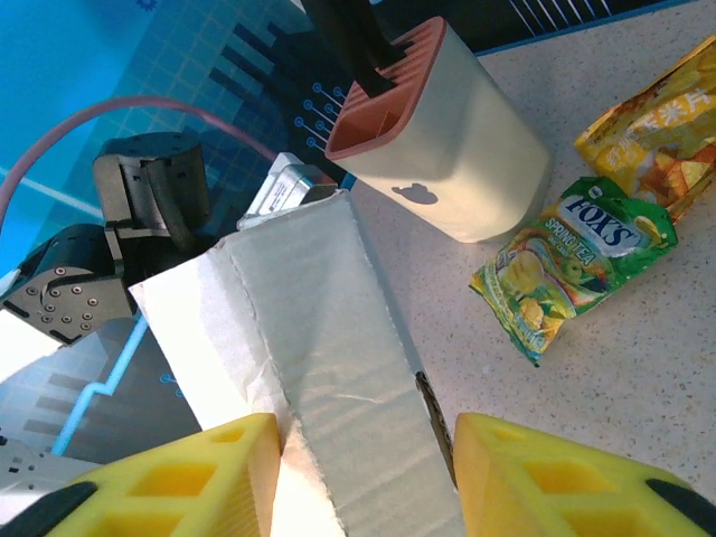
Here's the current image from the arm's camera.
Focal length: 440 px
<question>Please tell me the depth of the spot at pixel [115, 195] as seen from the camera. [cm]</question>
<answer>~29.5 cm</answer>
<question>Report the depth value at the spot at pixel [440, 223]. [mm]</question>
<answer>~493 mm</answer>
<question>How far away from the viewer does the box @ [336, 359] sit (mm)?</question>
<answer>~92 mm</answer>
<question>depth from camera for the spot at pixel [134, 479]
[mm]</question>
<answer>~66 mm</answer>
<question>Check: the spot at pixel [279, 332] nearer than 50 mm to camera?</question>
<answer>No</answer>
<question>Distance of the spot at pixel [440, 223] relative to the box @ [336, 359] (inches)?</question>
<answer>~16.5 in</answer>
